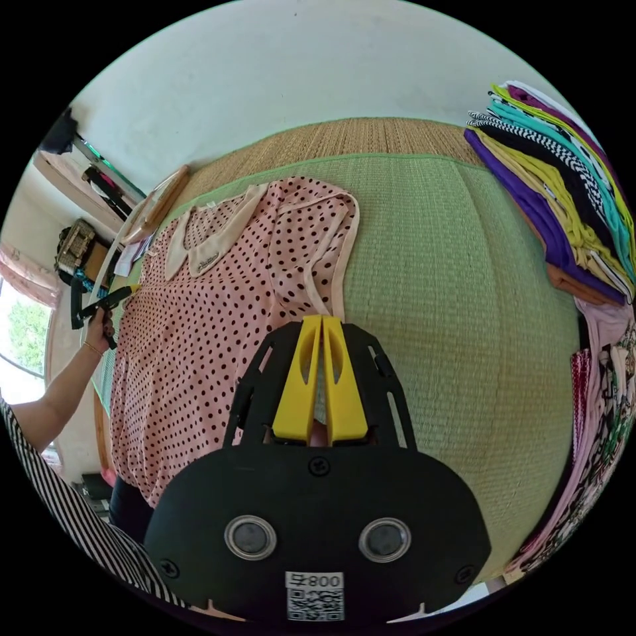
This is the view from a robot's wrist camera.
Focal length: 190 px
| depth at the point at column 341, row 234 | 9.5 in |
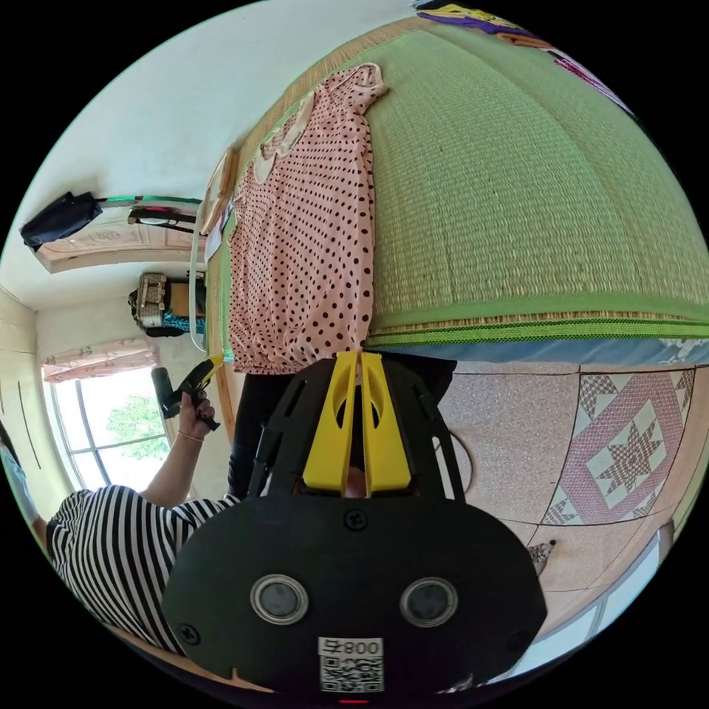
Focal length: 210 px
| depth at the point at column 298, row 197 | 13.6 in |
